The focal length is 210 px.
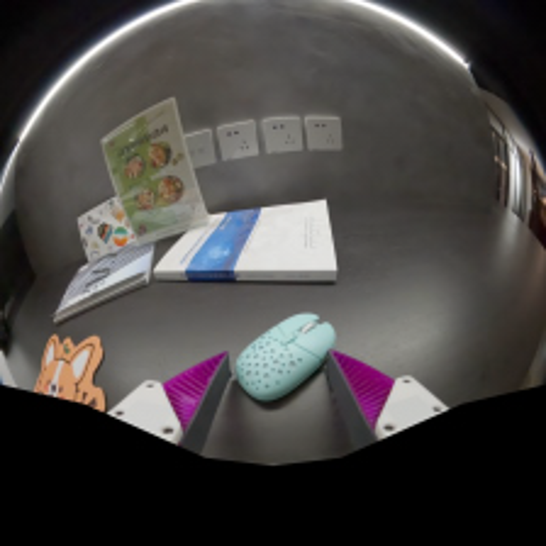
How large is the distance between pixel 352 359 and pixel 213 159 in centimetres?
48.4

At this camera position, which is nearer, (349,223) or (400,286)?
(400,286)

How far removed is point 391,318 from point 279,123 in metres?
0.45

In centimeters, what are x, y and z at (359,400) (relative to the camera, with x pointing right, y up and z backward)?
(4.1, -6.1, -8.1)

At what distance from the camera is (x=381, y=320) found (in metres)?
0.22

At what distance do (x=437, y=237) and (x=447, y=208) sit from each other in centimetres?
27.8

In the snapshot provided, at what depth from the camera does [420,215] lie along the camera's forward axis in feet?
1.45

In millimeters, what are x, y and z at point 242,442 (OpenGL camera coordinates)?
(-26, -145, -136)

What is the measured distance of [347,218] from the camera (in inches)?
17.73

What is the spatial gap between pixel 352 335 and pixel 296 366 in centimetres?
9.0

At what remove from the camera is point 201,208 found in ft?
1.42

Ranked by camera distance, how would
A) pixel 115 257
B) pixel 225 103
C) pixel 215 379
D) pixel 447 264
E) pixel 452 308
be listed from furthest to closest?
pixel 115 257, pixel 225 103, pixel 447 264, pixel 452 308, pixel 215 379

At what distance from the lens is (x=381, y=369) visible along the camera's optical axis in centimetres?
17.5

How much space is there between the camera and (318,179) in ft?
1.61

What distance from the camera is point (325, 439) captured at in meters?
0.13

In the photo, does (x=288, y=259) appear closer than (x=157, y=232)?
Yes

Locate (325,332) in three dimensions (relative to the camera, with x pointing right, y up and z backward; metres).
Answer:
(0.046, -0.054, -0.181)

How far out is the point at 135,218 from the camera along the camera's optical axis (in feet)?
1.39

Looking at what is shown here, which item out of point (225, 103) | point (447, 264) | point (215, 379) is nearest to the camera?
point (215, 379)

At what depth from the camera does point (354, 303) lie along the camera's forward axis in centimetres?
25.1

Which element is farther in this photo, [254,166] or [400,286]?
[254,166]

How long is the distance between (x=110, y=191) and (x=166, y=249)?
279 millimetres

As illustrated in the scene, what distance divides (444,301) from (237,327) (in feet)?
0.93
